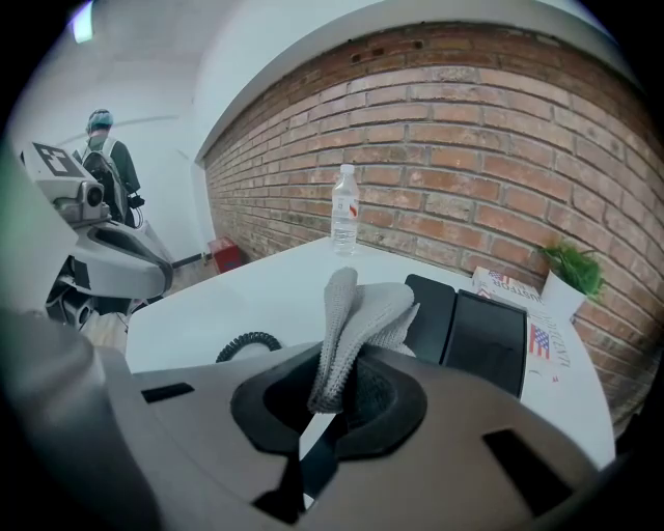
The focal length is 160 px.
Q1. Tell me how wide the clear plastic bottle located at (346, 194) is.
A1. I'd say 62mm.

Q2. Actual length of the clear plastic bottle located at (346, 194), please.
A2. I'd say 225mm.

